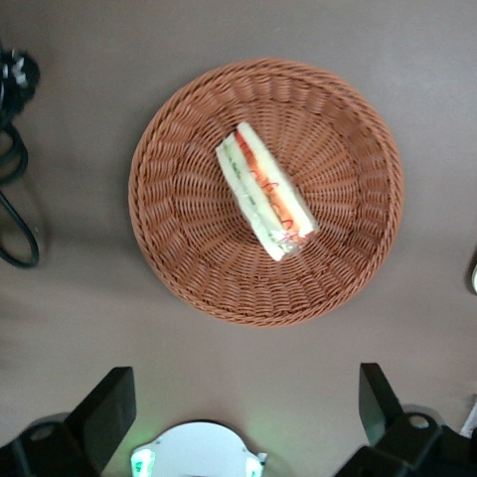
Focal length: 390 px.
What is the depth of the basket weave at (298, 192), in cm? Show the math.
True size ≈ 28.8 cm
Opposite edges: (129, 192), (402, 192)
Apparent size = 402 − 129 = 273 px
Depth = focal length × true size ÷ apparent size = 390 × 28.8 ÷ 273 = 41.1 cm
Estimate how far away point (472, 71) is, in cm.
44.5
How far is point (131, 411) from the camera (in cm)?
14.0
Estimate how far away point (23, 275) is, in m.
0.456
